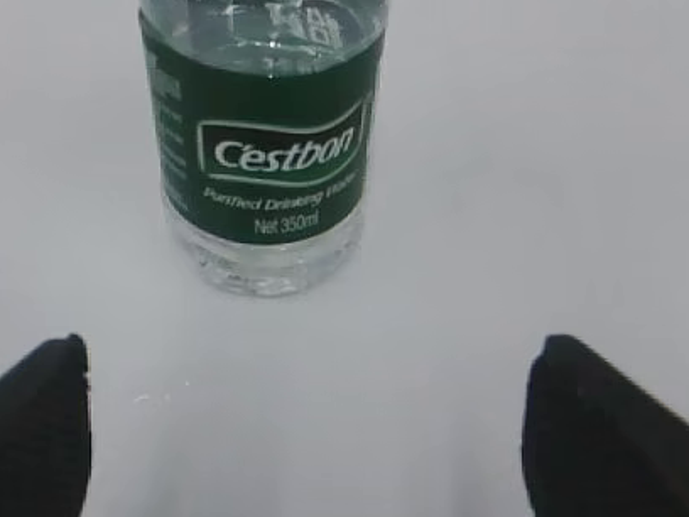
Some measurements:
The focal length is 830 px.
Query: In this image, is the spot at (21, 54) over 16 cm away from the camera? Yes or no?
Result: Yes
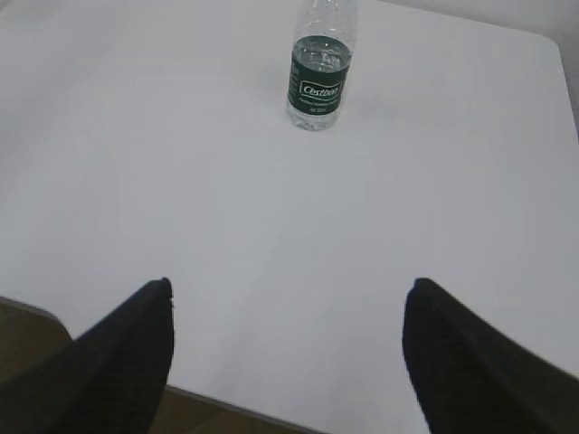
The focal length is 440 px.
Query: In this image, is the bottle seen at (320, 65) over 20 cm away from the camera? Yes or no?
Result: Yes
